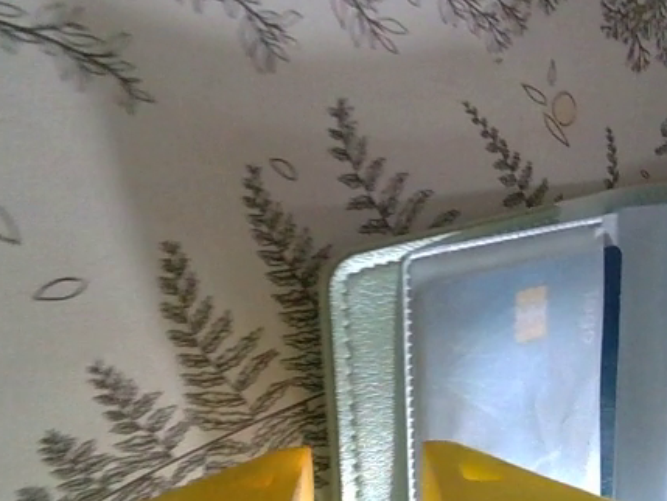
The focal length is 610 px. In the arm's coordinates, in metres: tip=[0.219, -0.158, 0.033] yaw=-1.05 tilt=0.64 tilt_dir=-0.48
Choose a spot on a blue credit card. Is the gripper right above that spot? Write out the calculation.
Blue credit card: at (512, 344)
Going straight down, the gripper lands at: (324, 441)
Error right in the image ≈ 0.041 m
Error up in the image ≈ 0.012 m
Image right, in the arm's axes = (cos(yaw), sin(yaw)) = (cos(-1.05), sin(-1.05)) = (0.498, -0.867)
Image up, in the arm's axes = (-sin(yaw), cos(yaw)) = (0.867, 0.498)
Move = error right × image right + error up × image up = 0.041 × (0.498, -0.867) + 0.012 × (0.867, 0.498) = (0.031, -0.030) m
Goal = tip + move = (0.219, -0.158) + (0.031, -0.030) = (0.250, -0.188) m
Length of the move = √(0.031² + (-0.030)²) = 0.043 m
Lined up (within 0.02 m)? 0.043 ≥ 0.02, so no
